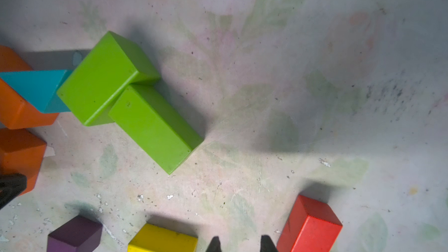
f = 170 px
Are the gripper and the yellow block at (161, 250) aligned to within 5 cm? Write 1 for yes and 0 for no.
0
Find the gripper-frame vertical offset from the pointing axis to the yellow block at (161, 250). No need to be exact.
6 cm down
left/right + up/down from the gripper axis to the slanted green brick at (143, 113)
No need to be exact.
7 cm left, 5 cm up
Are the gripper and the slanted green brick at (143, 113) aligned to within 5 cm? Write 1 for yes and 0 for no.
0
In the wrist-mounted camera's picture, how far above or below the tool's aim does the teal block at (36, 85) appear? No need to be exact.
7 cm up
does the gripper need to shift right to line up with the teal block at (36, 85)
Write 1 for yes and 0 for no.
0
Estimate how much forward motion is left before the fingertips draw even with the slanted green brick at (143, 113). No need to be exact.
approx. 5 cm
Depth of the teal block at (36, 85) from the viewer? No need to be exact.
approx. 12 cm
